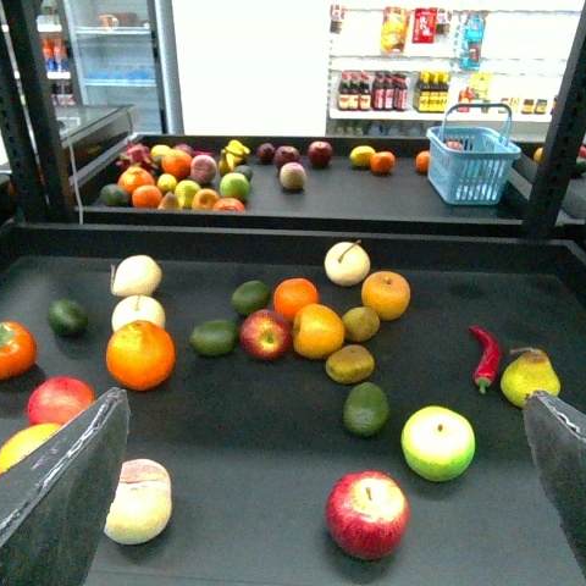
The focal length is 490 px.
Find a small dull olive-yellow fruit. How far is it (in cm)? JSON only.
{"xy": [360, 324], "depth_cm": 79.3}
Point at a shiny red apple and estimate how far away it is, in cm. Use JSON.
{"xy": [263, 333], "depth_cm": 73.1}
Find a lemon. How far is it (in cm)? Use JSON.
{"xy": [316, 331], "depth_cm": 73.4}
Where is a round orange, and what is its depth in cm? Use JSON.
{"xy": [293, 296], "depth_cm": 82.3}
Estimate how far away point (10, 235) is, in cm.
102.6
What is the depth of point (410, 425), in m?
0.59
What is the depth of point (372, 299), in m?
0.85
